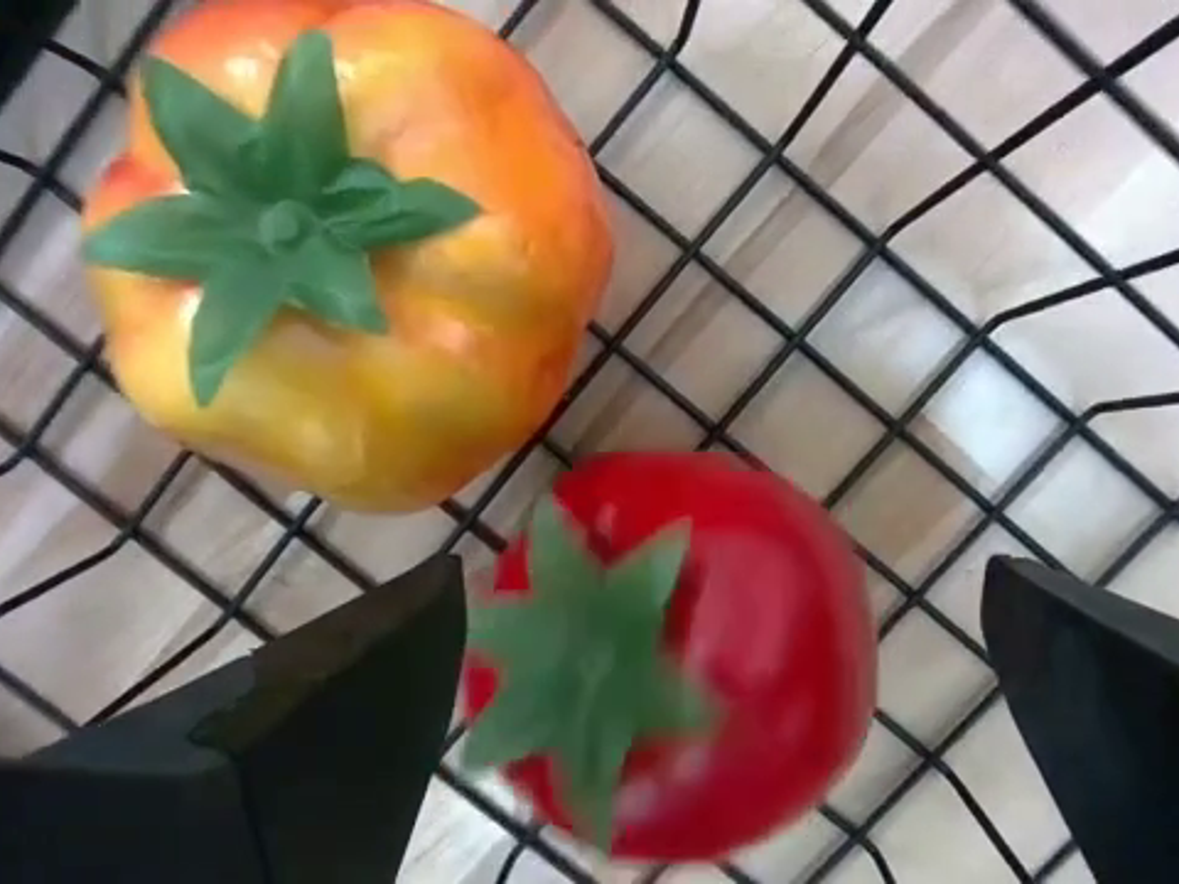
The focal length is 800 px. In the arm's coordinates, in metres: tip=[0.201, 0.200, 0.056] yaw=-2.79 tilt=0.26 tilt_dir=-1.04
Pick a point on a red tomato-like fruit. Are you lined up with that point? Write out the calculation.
Red tomato-like fruit: at (688, 649)
Spot straight below the gripper: (729, 576)
Offset right in the image ~ -0.006 m
Offset up in the image ~ -0.011 m
Image right, in the arm's axes = (cos(yaw), sin(yaw)) = (cos(-2.79), sin(-2.79)) = (-0.939, -0.344)
Image up, in the arm's axes = (-sin(yaw), cos(yaw)) = (0.344, -0.939)
Move = offset right * image right + offset up * image up = -0.006 * (-0.939, -0.344) + (-0.011) * (0.344, -0.939) = (0.002, 0.012) m
New position = tip + move = (0.201, 0.200) + (0.002, 0.012) = (0.203, 0.212) m
Length of the move = sqrt(0.002**2 + 0.012**2) = 0.012 m
Lined up (within 0.02 m)? 0.012 < 0.02, so yes
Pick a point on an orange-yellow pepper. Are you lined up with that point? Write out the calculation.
Orange-yellow pepper: at (335, 246)
Spot straight below the gripper: (729, 576)
Offset right in the image ~ -0.051 m
Offset up in the image ~ 0.045 m
Image right, in the arm's axes = (cos(yaw), sin(yaw)) = (cos(-2.79), sin(-2.79)) = (-0.939, -0.344)
Image up, in the arm's axes = (-sin(yaw), cos(yaw)) = (0.344, -0.939)
Move = offset right * image right + offset up * image up = -0.051 * (-0.939, -0.344) + 0.045 * (0.344, -0.939) = (0.063, -0.025) m
New position = tip + move = (0.201, 0.200) + (0.063, -0.025) = (0.264, 0.175) m
Length of the move = sqrt(0.063**2 + (-0.025)**2) = 0.068 m
Lined up (within 0.02 m)? 0.068 >= 0.02, so no
